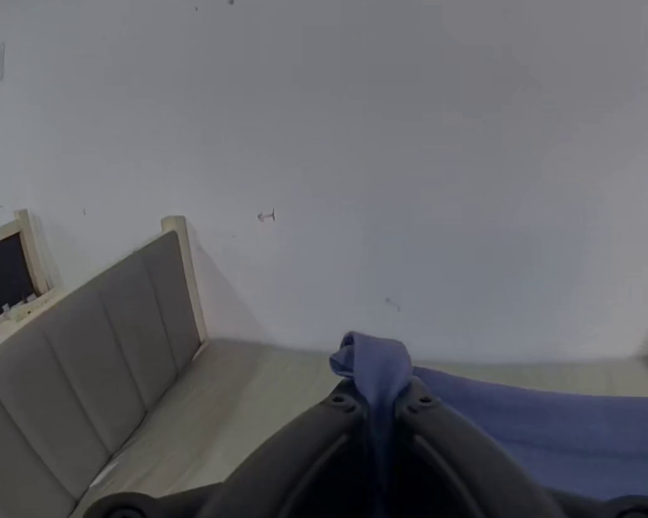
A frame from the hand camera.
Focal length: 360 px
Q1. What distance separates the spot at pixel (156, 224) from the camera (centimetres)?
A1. The camera is 101.0 cm from the spot at pixel (156, 224).

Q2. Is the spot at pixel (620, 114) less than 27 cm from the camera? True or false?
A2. False.

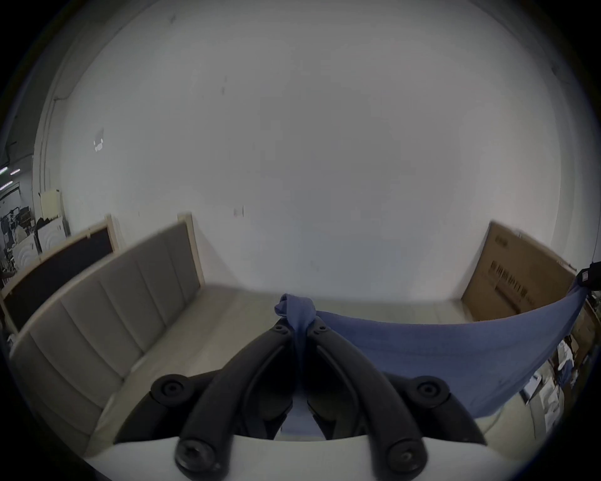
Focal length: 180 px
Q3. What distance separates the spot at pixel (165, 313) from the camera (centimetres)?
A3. The camera is 53.9 cm from the spot at pixel (165, 313).

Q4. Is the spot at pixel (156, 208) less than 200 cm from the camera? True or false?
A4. True.

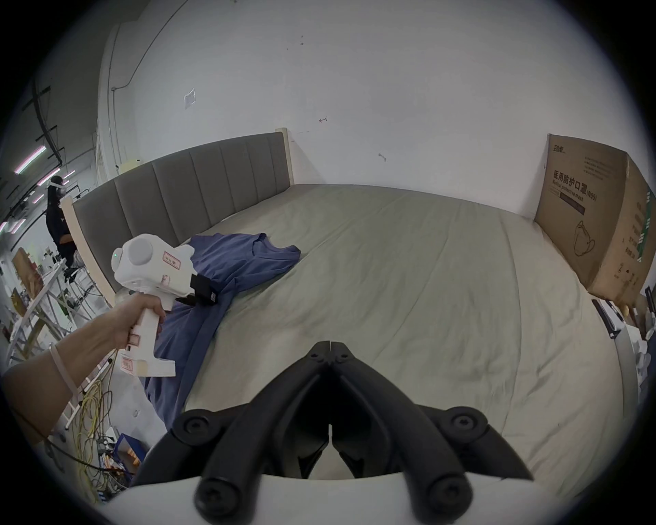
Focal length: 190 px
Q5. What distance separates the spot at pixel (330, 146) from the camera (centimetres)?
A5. The camera is 98.5 cm from the spot at pixel (330, 146).

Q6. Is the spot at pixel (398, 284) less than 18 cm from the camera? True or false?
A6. False.

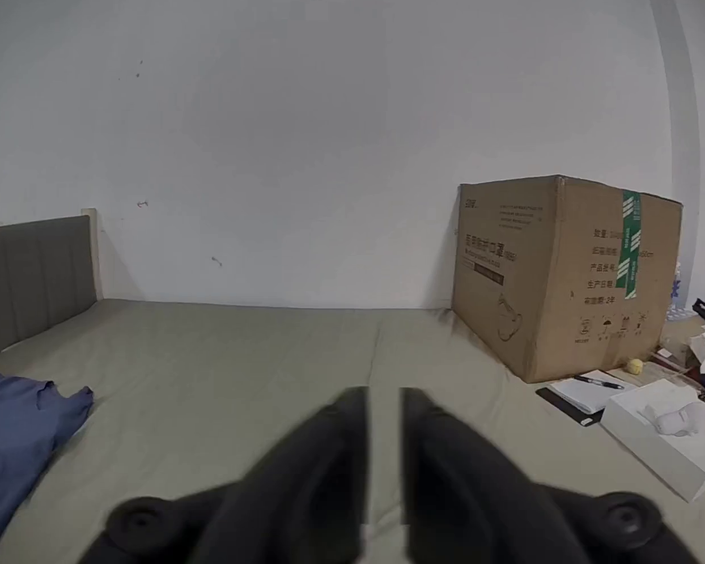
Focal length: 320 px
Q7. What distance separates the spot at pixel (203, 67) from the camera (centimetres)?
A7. The camera is 98.5 cm from the spot at pixel (203, 67).

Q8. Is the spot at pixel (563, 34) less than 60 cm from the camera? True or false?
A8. False.

